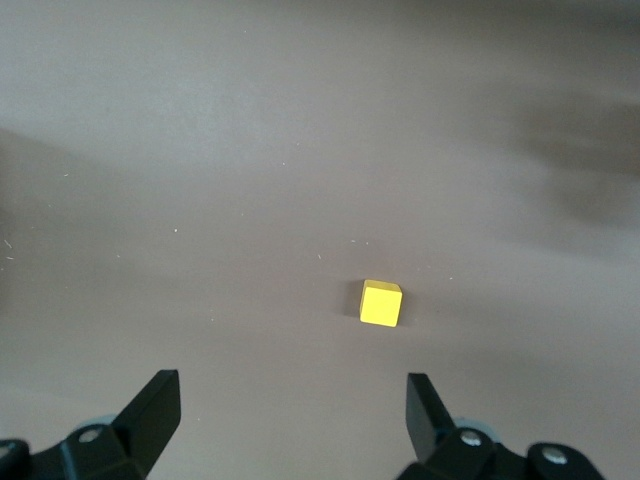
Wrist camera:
Pick the nearer of point <182, 284> and point <488, 29>.
point <488, 29>
camera to the yellow block at <381, 303> distance pls
Round it. Write numbers in words.
fifty-two centimetres
Depth of point <235, 331> from the viewer? Round it. Write numbers in words.
fifty-nine centimetres
What is the direct line distance between point <353, 268> and the yellow block at <381, 303>? Round it. Write numbers in words.
seven centimetres
From the camera, how far is point <114, 28>? Round it. Write numbers in words.
fifty-five centimetres
Calculate the distance from point <290, 113> to point <114, 28>. Round it. Write numbers in words.
twenty-eight centimetres
